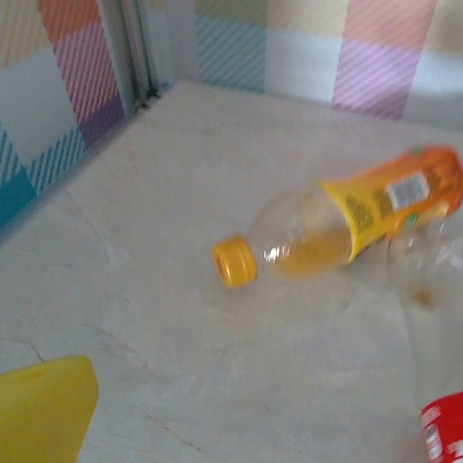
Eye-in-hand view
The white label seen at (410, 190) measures 19 mm across.
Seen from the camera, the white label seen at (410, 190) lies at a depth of 270 mm.
